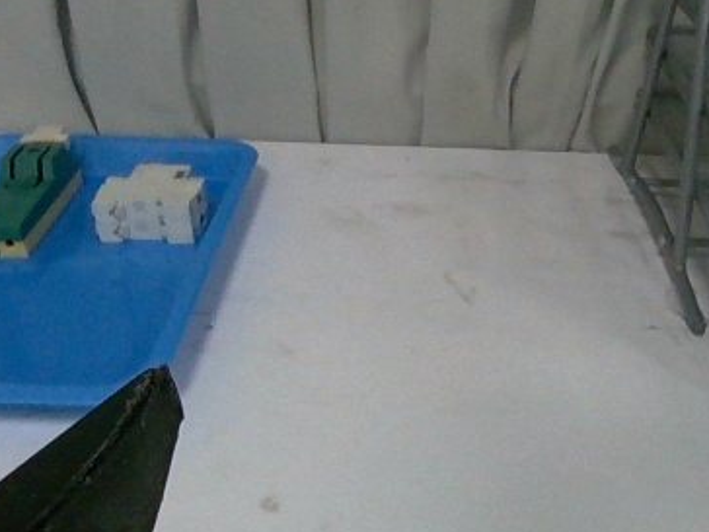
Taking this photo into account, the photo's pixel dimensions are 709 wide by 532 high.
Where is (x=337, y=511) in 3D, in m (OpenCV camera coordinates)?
(-0.008, 0.126, 0.410)

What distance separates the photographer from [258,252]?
1.993ft

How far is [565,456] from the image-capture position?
43.6cm

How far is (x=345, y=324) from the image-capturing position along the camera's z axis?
0.535m

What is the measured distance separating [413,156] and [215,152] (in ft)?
0.604

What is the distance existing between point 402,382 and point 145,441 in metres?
0.402

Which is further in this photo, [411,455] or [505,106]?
[505,106]

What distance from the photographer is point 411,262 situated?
59.2 centimetres

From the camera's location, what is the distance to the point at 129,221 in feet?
1.975

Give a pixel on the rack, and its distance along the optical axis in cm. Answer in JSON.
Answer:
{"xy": [694, 121], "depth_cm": 50.6}

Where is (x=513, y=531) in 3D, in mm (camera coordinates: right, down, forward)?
(81, 134, 398)

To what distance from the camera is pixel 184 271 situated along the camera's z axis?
0.585 m

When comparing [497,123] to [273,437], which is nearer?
[273,437]

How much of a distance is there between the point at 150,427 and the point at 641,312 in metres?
0.499

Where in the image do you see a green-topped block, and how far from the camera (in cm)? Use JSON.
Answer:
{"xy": [22, 203], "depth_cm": 60.4}

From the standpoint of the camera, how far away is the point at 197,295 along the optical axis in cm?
52.1

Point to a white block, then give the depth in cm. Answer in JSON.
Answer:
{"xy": [150, 207], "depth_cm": 59.4}

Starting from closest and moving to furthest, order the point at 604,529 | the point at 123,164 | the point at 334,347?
the point at 604,529 < the point at 334,347 < the point at 123,164

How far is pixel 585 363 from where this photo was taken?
49.7 centimetres

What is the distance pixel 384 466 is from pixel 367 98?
393mm
